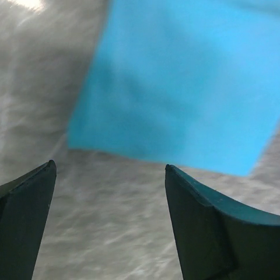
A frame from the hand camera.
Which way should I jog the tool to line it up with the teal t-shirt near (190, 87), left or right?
right
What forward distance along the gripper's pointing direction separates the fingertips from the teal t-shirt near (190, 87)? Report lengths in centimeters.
7.5 centimeters
